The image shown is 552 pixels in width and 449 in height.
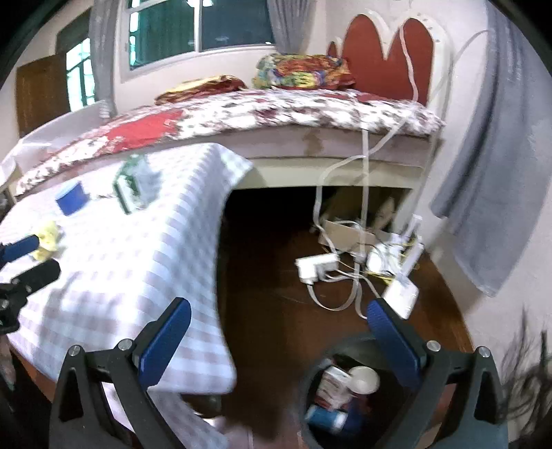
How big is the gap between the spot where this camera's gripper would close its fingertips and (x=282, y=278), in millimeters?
590

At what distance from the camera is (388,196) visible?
814 millimetres

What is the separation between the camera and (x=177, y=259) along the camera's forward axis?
0.23m

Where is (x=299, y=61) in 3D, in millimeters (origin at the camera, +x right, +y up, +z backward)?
(127, 1095, -971)

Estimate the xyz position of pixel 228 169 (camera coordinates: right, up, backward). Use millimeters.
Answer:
(-126, 172, -497)

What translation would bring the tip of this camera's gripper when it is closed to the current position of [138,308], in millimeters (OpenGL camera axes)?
(-126, -26, -22)

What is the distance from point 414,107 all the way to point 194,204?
712 millimetres

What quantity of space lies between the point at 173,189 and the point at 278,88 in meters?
1.13

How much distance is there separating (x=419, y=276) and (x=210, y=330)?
78.6 cm

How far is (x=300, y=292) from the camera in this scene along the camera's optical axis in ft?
2.20

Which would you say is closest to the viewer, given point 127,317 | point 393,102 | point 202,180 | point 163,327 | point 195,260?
point 163,327

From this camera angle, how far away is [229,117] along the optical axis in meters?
0.47

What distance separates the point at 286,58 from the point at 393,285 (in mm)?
1426

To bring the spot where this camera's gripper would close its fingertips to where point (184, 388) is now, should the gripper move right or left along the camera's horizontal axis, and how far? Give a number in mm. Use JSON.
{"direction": "left", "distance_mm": 86}

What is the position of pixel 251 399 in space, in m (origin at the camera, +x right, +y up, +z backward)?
(-0.071, -0.413, -0.425)

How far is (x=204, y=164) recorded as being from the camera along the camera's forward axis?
38.2 cm

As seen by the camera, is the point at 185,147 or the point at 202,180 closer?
the point at 202,180

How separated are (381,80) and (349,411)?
1238mm

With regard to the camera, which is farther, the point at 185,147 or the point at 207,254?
the point at 185,147

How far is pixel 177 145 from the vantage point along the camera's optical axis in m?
0.48

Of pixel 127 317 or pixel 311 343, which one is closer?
pixel 127 317

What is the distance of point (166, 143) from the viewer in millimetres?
475

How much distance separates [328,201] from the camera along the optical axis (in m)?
0.88

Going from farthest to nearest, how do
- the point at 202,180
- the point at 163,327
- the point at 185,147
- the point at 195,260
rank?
the point at 185,147, the point at 202,180, the point at 195,260, the point at 163,327

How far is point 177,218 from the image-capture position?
9.94 inches

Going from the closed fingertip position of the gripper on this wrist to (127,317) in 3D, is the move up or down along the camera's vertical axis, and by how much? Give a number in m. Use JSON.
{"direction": "down", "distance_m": 0.032}

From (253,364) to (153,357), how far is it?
1.723 feet
